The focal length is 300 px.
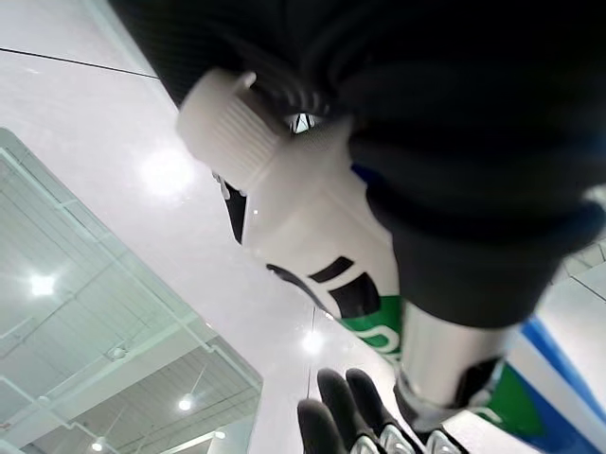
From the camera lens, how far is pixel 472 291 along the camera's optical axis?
61 mm

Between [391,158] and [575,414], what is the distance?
0.327 feet

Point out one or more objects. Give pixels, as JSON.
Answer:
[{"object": "white cap", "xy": [223, 128]}]

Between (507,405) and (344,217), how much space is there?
0.077 meters

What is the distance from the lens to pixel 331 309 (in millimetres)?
78

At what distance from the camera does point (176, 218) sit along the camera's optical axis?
0.916 metres

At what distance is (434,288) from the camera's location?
0.064 m

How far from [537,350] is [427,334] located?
3.6 centimetres

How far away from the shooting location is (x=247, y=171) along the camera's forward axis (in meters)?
0.066

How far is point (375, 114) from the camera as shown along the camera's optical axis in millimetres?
53

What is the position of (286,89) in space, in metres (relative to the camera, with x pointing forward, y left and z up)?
(0.069, 0.006, 0.036)

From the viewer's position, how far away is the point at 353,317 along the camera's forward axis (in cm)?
7.8

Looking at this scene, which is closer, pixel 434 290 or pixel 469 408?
pixel 434 290

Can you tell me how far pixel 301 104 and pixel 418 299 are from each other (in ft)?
0.178

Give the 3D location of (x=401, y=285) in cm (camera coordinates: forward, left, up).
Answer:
(7.0, -2.1, -0.9)

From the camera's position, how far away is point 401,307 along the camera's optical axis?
0.073 meters

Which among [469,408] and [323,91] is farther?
[469,408]
